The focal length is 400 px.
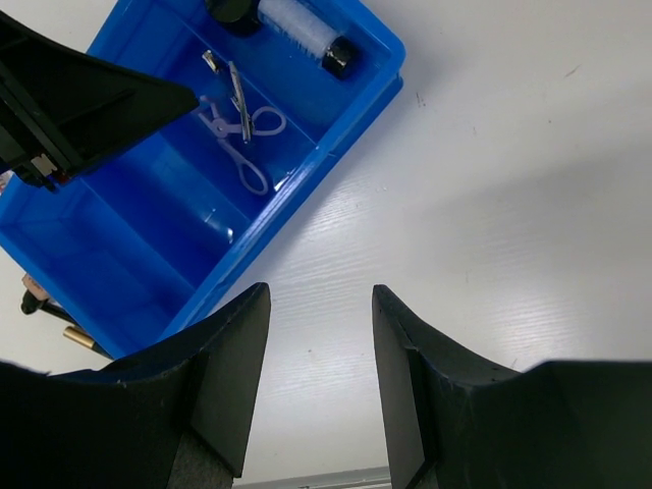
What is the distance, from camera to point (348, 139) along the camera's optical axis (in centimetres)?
33.8

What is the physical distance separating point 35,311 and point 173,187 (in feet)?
0.740

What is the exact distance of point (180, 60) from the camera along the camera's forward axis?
377 mm

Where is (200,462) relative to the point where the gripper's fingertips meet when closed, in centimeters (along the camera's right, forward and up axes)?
(-2.1, -7.1, -2.4)

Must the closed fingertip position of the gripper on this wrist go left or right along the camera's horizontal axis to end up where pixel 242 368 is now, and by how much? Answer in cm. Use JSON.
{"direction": "left", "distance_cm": 2.0}

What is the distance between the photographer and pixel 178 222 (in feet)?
1.316

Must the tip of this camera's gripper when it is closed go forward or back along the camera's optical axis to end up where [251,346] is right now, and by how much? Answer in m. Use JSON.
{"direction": "back", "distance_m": 0.029}

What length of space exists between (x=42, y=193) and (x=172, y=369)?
0.394 meters

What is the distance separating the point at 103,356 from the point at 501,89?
1.597 feet

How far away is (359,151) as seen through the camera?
36.2 cm

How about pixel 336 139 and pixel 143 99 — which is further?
pixel 336 139

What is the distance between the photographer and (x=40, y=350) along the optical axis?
469 mm

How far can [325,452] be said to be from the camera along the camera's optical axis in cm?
41.6

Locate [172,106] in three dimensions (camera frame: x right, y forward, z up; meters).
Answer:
(-0.095, 0.232, 0.079)

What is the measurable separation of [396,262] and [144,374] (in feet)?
1.034

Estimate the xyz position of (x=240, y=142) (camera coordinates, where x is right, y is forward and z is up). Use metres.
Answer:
(-0.087, 0.370, 0.092)

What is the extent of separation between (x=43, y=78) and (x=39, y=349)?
1.316 feet

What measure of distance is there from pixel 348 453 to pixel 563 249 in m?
0.289

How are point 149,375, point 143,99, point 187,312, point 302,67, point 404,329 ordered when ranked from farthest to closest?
point 302,67 > point 187,312 > point 143,99 > point 404,329 > point 149,375

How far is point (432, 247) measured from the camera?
0.361 meters

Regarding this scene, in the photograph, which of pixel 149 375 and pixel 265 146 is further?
pixel 265 146

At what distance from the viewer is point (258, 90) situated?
1.193ft

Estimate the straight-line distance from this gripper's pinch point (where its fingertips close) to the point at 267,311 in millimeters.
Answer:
21

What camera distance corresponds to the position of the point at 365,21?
0.870 ft

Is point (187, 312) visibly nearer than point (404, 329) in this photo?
No

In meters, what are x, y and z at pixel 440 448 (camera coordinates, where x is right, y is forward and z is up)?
(0.017, 0.063, -0.033)

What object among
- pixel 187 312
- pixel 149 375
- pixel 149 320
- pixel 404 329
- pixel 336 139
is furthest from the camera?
pixel 149 320
